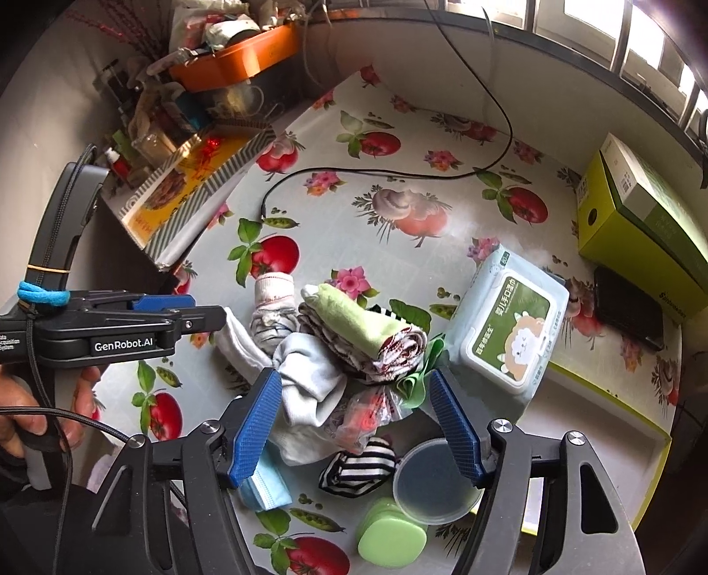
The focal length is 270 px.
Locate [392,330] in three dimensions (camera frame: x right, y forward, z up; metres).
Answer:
(0.028, 0.191, -0.021)

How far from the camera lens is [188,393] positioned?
272mm

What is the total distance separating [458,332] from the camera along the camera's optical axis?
0.667ft

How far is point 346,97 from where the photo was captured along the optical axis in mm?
381

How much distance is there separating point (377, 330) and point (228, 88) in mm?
557

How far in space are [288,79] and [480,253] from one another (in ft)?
1.74

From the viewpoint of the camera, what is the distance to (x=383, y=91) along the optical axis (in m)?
0.41

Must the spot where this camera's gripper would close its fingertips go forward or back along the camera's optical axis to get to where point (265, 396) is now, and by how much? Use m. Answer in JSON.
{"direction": "back", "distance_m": 0.026}

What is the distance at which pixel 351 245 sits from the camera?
1.036ft

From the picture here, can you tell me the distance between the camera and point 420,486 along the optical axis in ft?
0.53

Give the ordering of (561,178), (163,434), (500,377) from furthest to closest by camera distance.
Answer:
(561,178), (163,434), (500,377)

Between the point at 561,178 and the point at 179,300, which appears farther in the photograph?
the point at 561,178

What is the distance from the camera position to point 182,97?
1.281 ft

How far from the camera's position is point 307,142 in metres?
0.38

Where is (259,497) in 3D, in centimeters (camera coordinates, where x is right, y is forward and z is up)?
(-8.4, 18.8, -17.7)

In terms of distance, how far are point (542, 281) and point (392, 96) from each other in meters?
0.44

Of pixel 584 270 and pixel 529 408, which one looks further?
pixel 584 270

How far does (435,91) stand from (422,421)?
51.4 cm

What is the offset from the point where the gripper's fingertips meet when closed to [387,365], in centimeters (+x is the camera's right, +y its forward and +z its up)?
(2.3, 5.8, -0.9)

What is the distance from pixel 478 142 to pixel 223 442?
50.5 cm

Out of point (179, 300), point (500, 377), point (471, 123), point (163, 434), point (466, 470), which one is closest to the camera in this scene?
point (466, 470)

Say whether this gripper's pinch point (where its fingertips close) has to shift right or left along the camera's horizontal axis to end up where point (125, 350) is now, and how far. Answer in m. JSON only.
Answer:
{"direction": "left", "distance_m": 0.115}

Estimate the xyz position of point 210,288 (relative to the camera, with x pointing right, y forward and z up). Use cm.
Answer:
(-18.7, 32.4, 1.6)

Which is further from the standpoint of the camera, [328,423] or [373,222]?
[373,222]

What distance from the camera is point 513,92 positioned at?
27.9cm

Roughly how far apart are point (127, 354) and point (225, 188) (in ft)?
1.32

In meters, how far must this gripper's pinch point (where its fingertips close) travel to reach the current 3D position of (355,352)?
0.08
